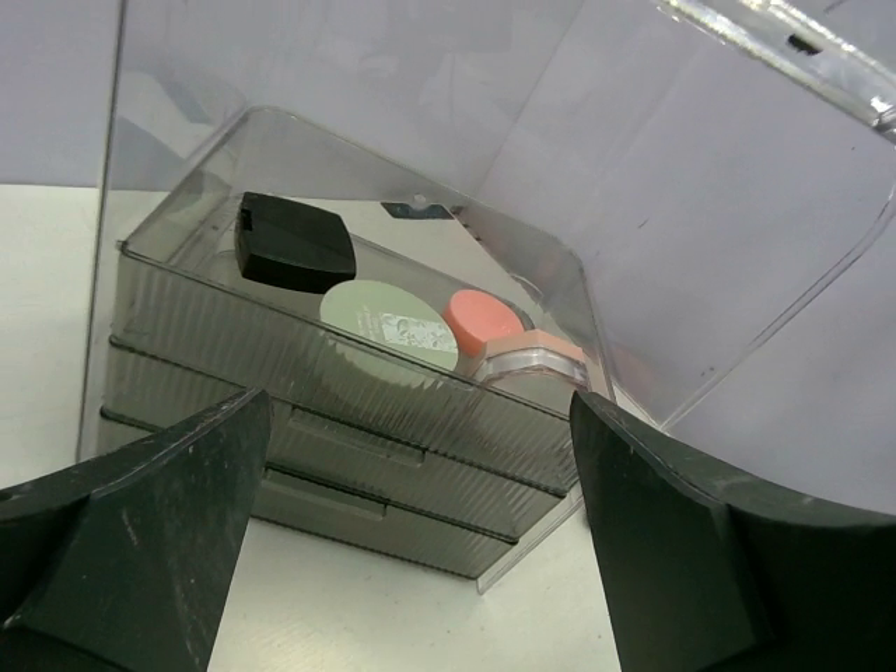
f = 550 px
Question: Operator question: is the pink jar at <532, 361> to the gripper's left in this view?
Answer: No.

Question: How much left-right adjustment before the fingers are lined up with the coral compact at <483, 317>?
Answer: That's 3.4 centimeters right.

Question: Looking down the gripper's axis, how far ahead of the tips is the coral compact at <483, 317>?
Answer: 15.4 centimeters ahead.

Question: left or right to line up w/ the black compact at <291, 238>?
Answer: Should be left.

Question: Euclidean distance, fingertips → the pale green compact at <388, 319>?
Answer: 14.2 centimeters.

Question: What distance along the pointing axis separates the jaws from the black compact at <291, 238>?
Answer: Still 16.7 centimeters.

